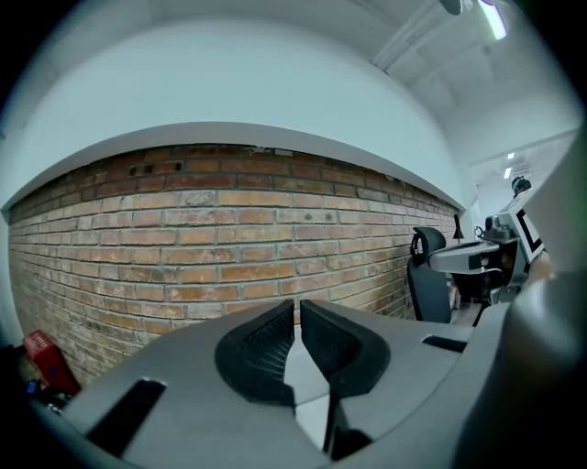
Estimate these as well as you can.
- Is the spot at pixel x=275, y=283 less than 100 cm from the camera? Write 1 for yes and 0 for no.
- 1
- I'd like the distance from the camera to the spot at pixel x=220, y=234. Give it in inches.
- 14.9 in.
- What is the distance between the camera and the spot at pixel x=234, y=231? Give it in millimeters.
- 392 mm.
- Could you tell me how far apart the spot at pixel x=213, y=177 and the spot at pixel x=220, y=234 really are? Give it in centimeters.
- 18.2 cm.
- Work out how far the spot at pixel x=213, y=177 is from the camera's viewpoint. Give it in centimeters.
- 38.1 cm.
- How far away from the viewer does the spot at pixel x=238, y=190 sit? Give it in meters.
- 0.404 m.
